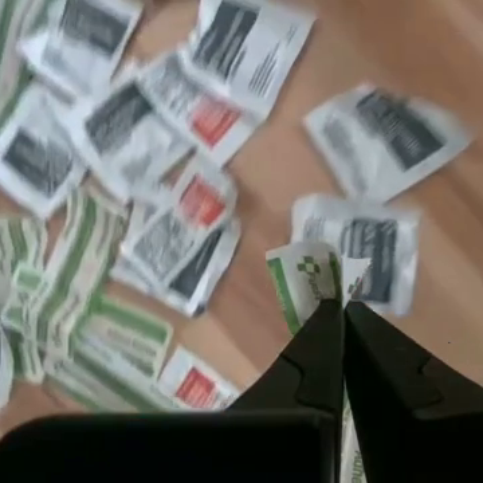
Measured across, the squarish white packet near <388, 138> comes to 1.9 inches.
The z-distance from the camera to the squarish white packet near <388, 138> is 7.2 inches.
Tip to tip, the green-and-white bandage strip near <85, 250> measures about 3.2 inches.
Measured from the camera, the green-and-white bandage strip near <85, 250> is 8.3 inches away.
